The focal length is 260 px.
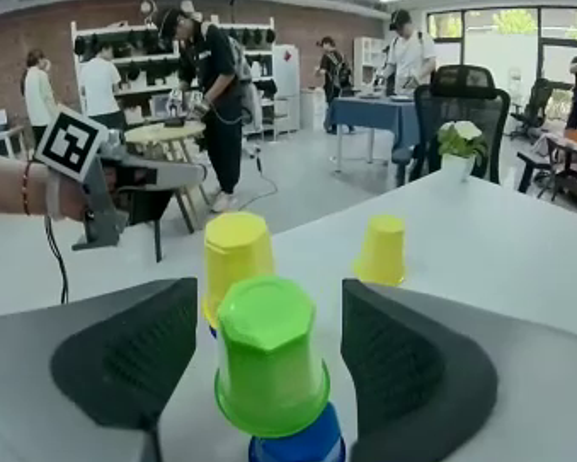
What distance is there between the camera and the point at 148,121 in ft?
9.87

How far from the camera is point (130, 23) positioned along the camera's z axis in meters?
2.55

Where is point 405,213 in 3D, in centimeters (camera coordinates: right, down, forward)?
(23.1, -2.6, 49.4)

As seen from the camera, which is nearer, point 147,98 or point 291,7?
point 147,98

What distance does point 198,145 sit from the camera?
334.7cm

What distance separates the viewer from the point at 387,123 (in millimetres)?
1870

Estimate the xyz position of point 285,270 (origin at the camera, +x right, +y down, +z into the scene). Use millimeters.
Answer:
(-5, 56, 380)

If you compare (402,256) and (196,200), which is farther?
(196,200)

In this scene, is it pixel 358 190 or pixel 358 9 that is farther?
pixel 358 9

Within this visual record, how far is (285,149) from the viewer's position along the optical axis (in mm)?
3383

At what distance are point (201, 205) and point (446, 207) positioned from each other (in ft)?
6.23

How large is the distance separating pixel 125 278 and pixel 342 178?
6.851 ft

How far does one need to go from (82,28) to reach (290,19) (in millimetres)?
3551

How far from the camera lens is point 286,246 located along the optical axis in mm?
426

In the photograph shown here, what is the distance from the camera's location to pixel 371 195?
2.25 m

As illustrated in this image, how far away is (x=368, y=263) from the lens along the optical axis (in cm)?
34.0

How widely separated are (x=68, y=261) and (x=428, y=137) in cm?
235.5
